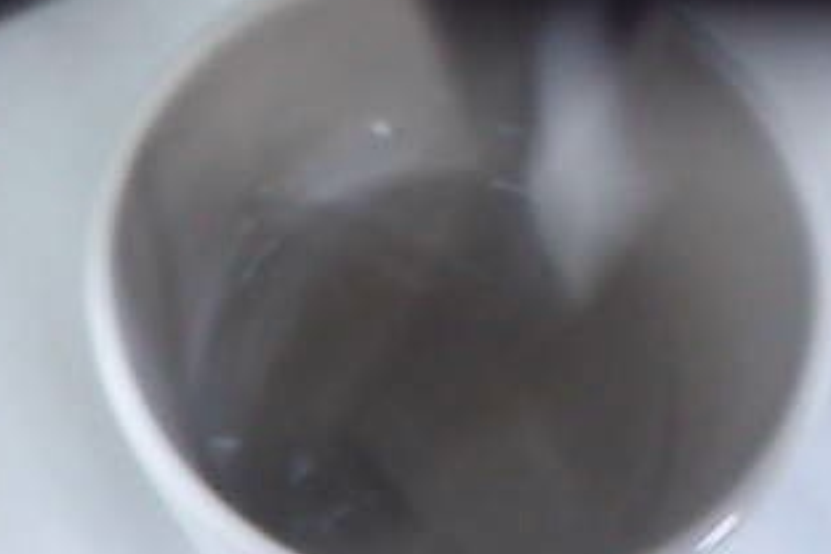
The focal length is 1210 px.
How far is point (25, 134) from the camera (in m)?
0.282
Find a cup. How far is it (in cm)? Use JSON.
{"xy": [328, 94], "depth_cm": 16.5}
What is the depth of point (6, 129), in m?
0.282
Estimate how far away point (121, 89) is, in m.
0.289
